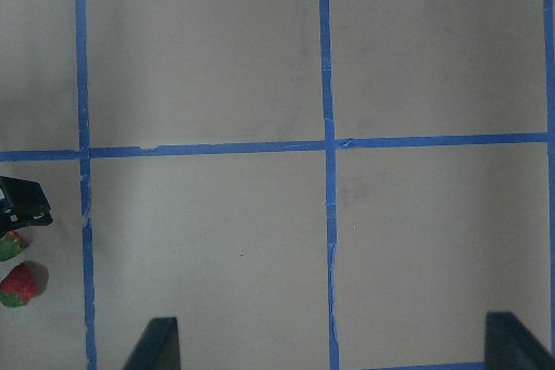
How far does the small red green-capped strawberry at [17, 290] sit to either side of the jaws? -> Best guess: 10.6 inches to the left.
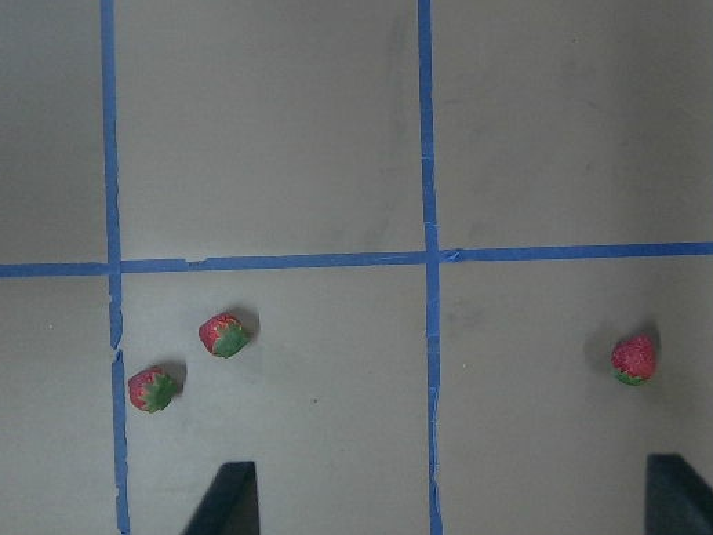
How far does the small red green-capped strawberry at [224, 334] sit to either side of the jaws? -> Best guess: 5.6 inches to the left.
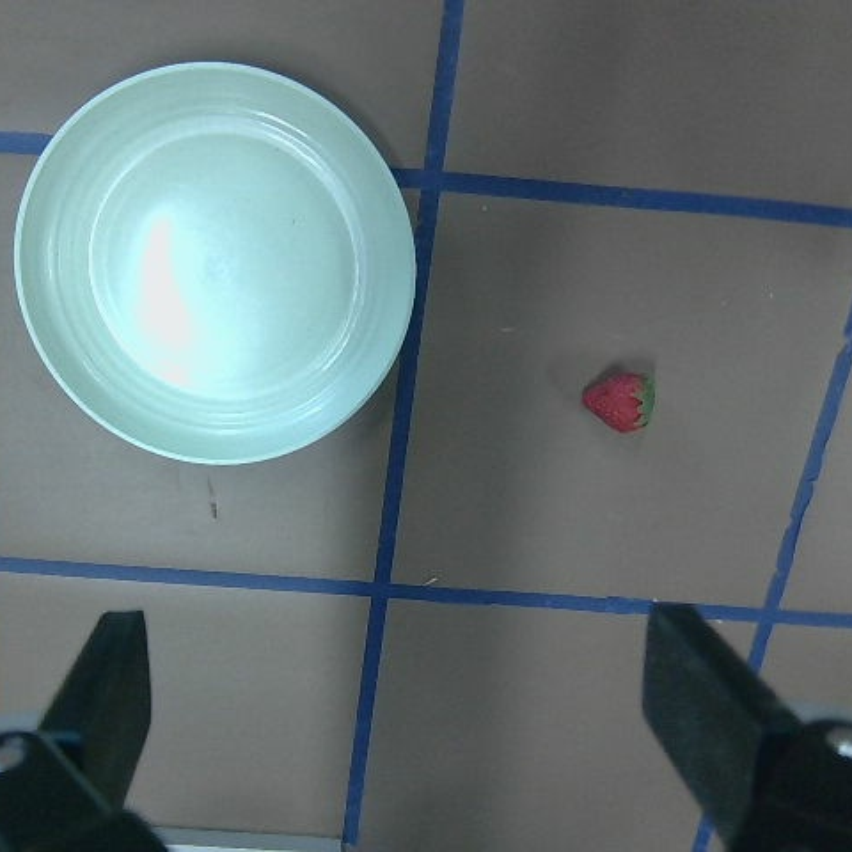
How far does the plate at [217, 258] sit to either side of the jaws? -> Best guess: 3.1 inches to the left.
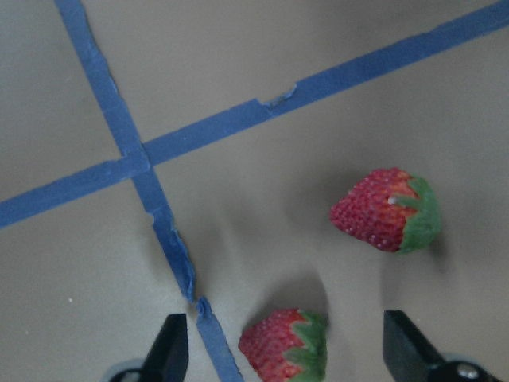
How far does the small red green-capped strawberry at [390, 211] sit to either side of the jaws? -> Best guess: 1.4 inches to the right.
